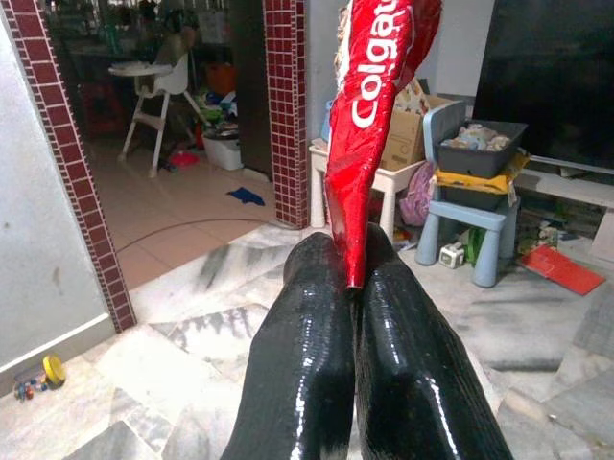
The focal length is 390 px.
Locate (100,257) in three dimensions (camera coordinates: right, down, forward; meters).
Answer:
(-0.632, 0.094, 1.177)

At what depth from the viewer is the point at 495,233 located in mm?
1428

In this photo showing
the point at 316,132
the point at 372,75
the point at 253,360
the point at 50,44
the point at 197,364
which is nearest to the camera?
the point at 253,360

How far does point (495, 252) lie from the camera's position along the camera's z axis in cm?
145.0

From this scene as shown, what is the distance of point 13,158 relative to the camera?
968 millimetres

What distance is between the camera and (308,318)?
62mm

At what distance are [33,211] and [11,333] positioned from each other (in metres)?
0.356

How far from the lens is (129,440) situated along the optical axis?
38.51 inches

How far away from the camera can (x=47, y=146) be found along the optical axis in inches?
39.80

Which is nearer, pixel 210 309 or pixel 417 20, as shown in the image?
pixel 417 20

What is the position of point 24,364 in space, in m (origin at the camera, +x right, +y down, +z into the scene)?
(-0.815, 0.398, 1.113)

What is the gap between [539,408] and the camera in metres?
1.048

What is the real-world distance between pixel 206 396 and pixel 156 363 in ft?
0.708

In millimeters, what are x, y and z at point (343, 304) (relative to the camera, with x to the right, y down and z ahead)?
(6, 13, 67)

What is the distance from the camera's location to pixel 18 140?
965 millimetres

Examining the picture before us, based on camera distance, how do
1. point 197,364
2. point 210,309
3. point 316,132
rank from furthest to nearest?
point 316,132 → point 210,309 → point 197,364

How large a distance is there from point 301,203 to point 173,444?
1.159 meters

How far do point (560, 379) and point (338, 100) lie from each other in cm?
136.0

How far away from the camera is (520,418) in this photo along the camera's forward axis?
1022 mm

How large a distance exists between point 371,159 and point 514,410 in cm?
122.1

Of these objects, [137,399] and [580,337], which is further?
[580,337]

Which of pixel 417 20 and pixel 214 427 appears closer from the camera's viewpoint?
pixel 417 20

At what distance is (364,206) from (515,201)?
1592mm
